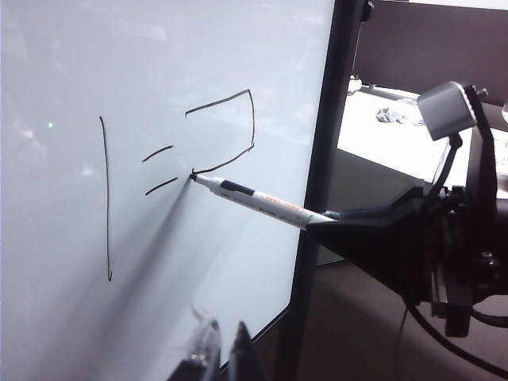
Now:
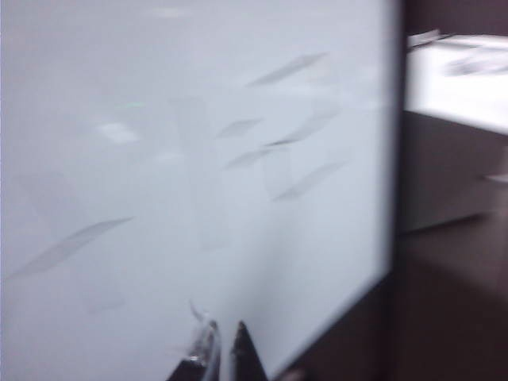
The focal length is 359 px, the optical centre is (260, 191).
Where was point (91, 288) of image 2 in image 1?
out of view
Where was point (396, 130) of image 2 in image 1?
[319, 168]
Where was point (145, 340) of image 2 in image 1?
out of view
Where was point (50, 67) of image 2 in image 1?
out of view
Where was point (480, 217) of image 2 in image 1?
hidden
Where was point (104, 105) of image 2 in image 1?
out of view
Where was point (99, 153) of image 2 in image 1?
out of view
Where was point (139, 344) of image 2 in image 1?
out of view
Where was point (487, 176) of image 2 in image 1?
hidden
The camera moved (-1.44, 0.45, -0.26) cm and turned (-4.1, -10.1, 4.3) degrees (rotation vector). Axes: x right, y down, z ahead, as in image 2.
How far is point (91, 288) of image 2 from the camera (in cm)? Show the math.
Match in image 1: out of view, so can't triangulate
Depth by eye ~ 23.1 cm
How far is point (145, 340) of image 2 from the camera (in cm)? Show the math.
Match in image 1: out of view, so can't triangulate
Depth by eye ~ 27.7 cm
